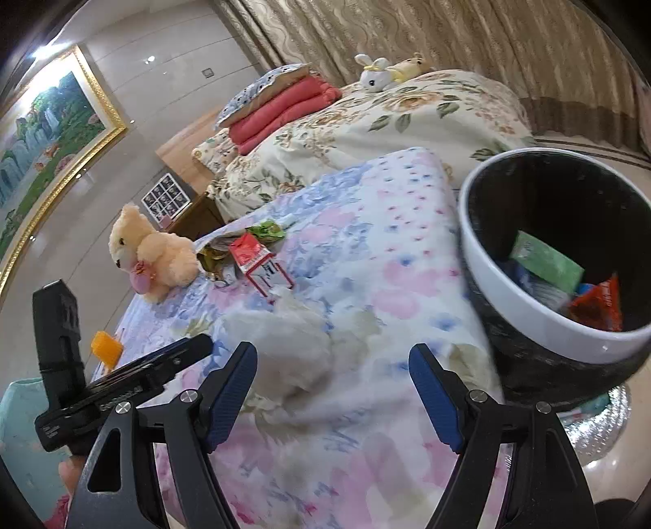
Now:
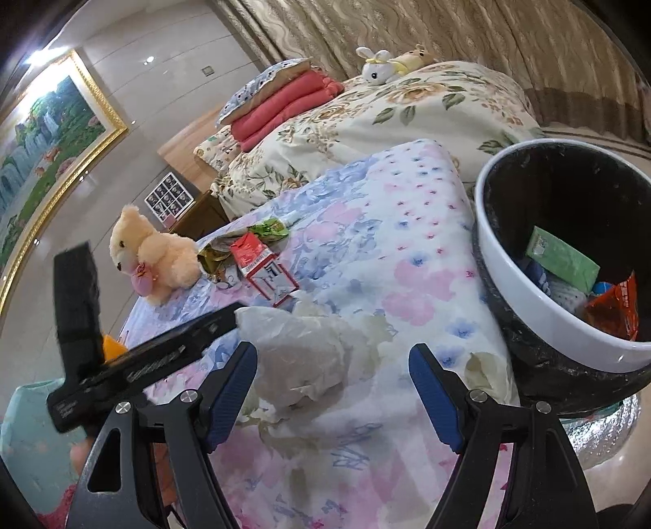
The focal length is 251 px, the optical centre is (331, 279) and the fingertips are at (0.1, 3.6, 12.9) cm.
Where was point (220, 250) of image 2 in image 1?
[219, 250]
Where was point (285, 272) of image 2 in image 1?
[281, 270]
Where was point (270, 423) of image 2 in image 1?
[265, 411]
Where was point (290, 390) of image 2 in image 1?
[283, 382]
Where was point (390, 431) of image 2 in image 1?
[378, 416]
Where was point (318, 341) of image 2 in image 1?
[311, 335]
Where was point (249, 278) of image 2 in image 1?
[248, 276]
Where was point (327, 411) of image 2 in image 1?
[318, 399]
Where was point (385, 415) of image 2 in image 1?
[374, 402]
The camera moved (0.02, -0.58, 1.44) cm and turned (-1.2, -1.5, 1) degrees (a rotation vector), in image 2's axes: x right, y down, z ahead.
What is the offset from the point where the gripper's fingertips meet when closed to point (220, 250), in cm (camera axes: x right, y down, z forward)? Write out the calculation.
Match in image 1: (219, 250)
Lens distortion: small
Corrected for the turn = (219, 250) rotated by (1.2, 1.5, -1) degrees = (226, 247)
Disparity in x = 226 - 220 = 6 px, too small to triangulate
Estimated depth ~ 28.1 cm
Right of the camera ~ -13.3 cm
Down from the camera ~ -3.5 cm
Offset = (right, down, depth) - fingertips = (-13.3, -3.5, 28.1) - (0.1, 3.6, 12.9) = (-13.4, -7.1, 15.2) cm
If I closed now, would that point be between the fingertips? no
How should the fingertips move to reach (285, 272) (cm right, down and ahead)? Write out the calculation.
Match in image 1: (281, 270)
Lens distortion: small
Corrected for the turn = (281, 270) rotated by (1.2, 1.5, -1) degrees = (288, 266)
Disparity in y = 266 - 272 = -6 px, too small to triangulate
Estimated depth ~ 22.5 cm
Right of the camera = (x - centre x) * depth / focal length = (285 - 331) * 22.5 / 251 = -4.1 cm
Down from the camera = (y - centre y) * depth / focal length = (272 - 279) * 22.5 / 251 = -0.6 cm
Offset = (right, down, depth) - fingertips = (-4.1, -0.6, 22.5) - (0.1, 3.6, 12.9) = (-4.2, -4.2, 9.6) cm
If I closed now, would that point be between the fingertips? no
